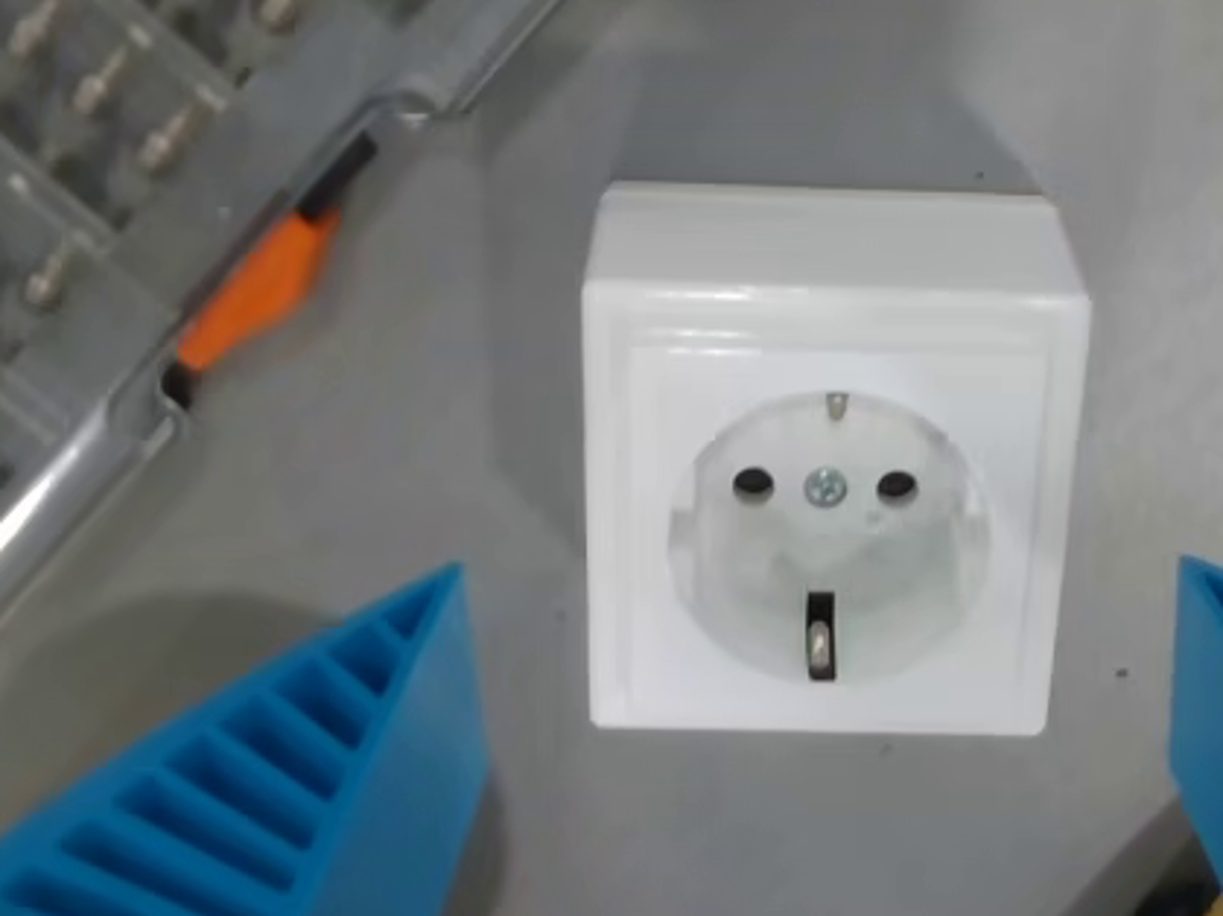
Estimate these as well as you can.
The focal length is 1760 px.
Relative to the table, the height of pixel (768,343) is 4.8 centimetres.
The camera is 24.7 centimetres above the table.
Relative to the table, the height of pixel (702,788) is 0.0 centimetres.
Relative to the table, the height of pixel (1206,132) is 0.0 centimetres.
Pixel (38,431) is 1.7 centimetres above the table.
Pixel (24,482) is 1.6 centimetres above the table.
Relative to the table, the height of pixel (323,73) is 1.6 centimetres.
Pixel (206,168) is 1.7 centimetres above the table.
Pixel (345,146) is 1.6 centimetres above the table.
